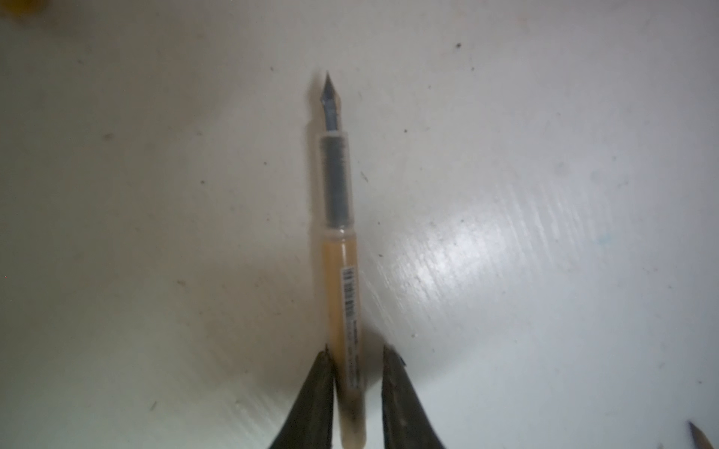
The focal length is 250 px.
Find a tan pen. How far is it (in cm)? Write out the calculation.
Pixel: (338, 240)
Edges: (322, 262), (356, 260)
Apparent size = sqrt((356 - 322)^2 + (262 - 260)^2) = 34 px
Real size ≈ 1.2 cm
Depth = focal length * real size / apparent size = 250 * 1.2 / 34 = 8.8 cm
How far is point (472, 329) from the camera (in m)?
0.098
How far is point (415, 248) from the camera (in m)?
0.090
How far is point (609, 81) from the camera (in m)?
0.083
